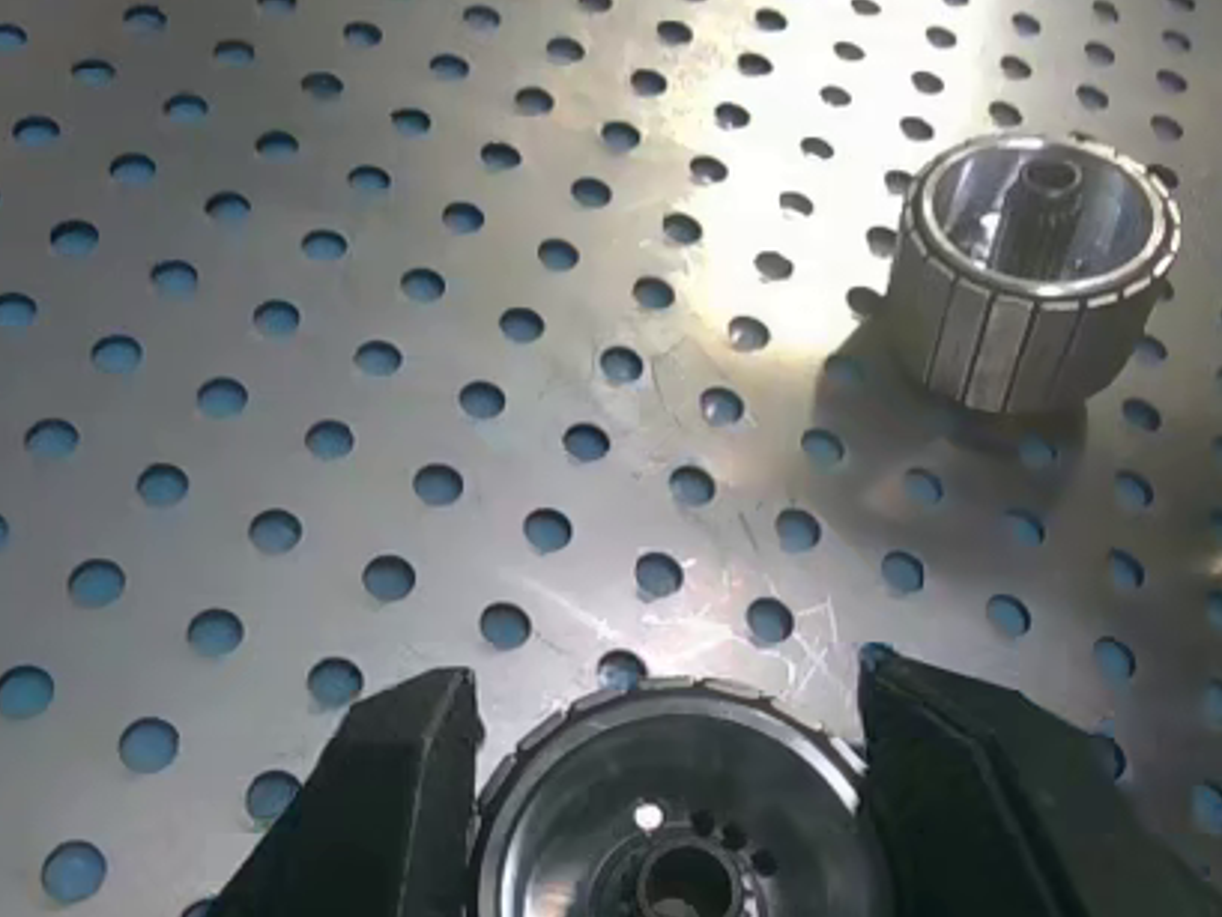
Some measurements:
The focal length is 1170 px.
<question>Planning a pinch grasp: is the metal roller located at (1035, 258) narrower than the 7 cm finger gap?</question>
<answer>yes</answer>
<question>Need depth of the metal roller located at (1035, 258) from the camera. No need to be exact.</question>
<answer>6 in</answer>
